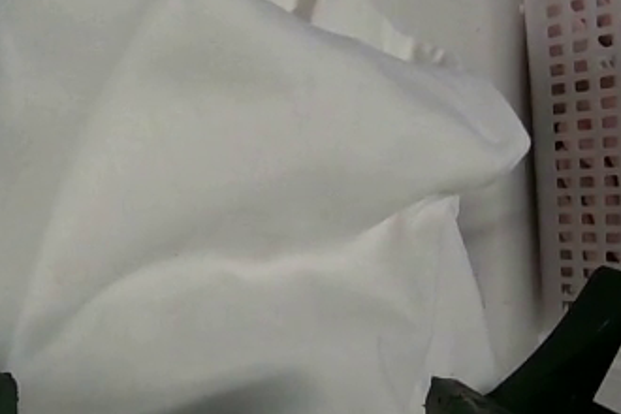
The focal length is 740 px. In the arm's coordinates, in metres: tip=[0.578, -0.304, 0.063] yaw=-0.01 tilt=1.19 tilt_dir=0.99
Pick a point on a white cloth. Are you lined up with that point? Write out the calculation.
White cloth: pixel (111, 174)
Spot straight below the gripper: (93, 382)
Gap right in the picture ≈ -0.004 m
Gap up in the picture ≈ 0.046 m
Picture right, in the arm's axes = (cos(yaw), sin(yaw)) = (cos(-0.01), sin(-0.01)) = (1.000, -0.010)
Picture up, in the arm's axes = (-sin(yaw), cos(yaw)) = (0.010, 1.000)
Move = gap right · picture right + gap up · picture up = -0.004 · (1.000, -0.010) + 0.046 · (0.010, 1.000) = (-0.004, 0.046) m
Goal = tip + move = (0.578, -0.304) + (-0.004, 0.046) = (0.574, -0.258) m
Length of the move = √((-0.004)² + 0.046²) = 0.046 m
Lined up (within 0.02 m)? 0.046 ≥ 0.02, so no
